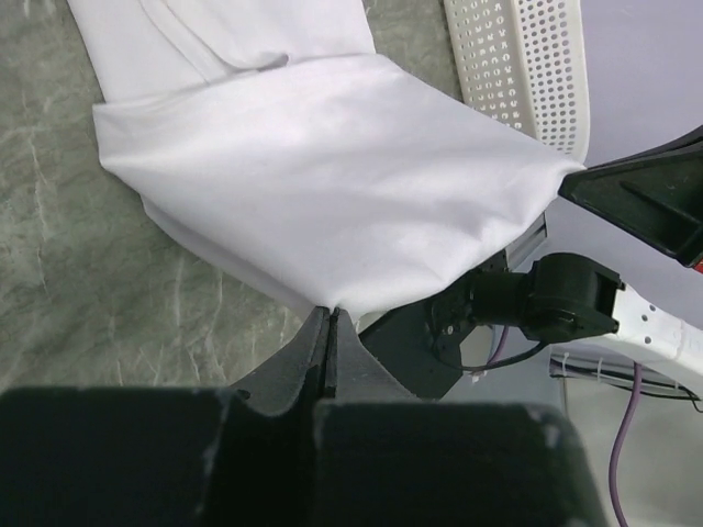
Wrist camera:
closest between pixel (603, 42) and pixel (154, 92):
pixel (154, 92)
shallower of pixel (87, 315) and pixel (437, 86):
pixel (87, 315)
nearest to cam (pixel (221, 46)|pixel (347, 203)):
pixel (347, 203)
